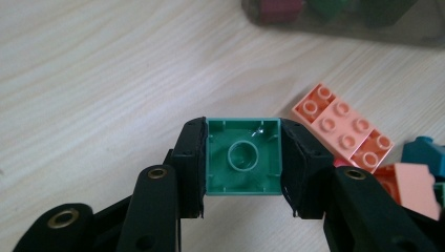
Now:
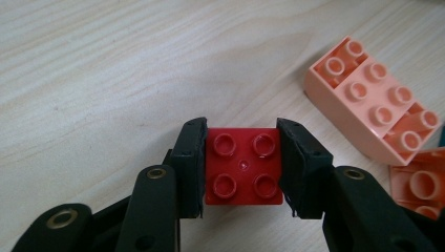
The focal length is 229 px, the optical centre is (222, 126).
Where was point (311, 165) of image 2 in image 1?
on the gripper
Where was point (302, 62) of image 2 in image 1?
[288, 102]
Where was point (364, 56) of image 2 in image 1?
[333, 97]
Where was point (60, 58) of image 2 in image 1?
[107, 110]
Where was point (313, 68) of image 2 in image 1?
[294, 109]
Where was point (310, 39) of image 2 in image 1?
[293, 83]
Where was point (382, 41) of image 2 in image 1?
[350, 80]
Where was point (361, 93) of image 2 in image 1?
[331, 126]
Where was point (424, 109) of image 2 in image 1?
[380, 134]
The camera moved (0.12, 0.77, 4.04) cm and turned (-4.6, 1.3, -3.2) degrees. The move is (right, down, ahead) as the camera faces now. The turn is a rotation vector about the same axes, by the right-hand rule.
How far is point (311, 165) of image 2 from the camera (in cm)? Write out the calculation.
Match in image 1: it moves with the camera, so can't triangulate
Depth ≈ 7.2 cm
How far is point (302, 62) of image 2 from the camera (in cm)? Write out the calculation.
Match in image 1: (288, 102)
Lens distortion: small
With the camera's turn undone = (288, 102) rotated by (4.6, -1.3, 3.2) degrees = (285, 87)
Shift in y = 87 − 62 = 25 px
Pixels from centre = 87 − 126 = -39 px
Depth = (focal length × move down − pixels from centre × move ahead) / shift = (229 × 0.77 − (-39) × 4.04) / 25 = (176.33 − (-157.56)) / 25 = 333.89 / 25 = 13.4 cm
